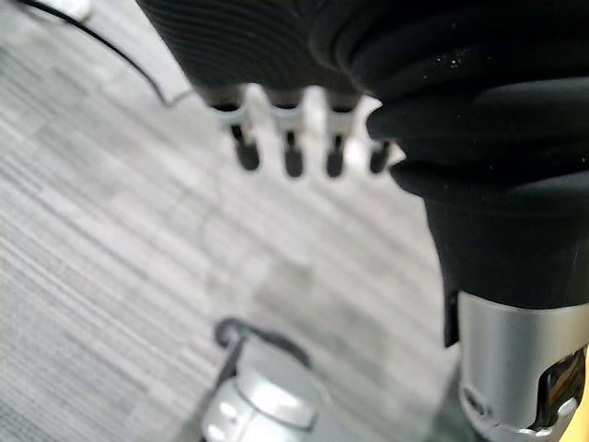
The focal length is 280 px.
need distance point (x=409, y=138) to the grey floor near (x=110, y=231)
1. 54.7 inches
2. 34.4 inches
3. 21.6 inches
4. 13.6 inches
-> 3. 21.6 inches
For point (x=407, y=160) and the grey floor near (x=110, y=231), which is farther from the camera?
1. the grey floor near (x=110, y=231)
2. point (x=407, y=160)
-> 1. the grey floor near (x=110, y=231)
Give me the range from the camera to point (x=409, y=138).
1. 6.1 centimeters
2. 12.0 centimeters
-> 1. 6.1 centimeters
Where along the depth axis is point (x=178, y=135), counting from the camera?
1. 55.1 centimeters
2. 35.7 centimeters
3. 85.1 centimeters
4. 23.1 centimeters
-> 1. 55.1 centimeters
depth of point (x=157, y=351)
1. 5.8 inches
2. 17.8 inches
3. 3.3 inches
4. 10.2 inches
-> 2. 17.8 inches
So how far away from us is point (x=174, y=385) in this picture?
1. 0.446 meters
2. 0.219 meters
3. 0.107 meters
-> 1. 0.446 meters
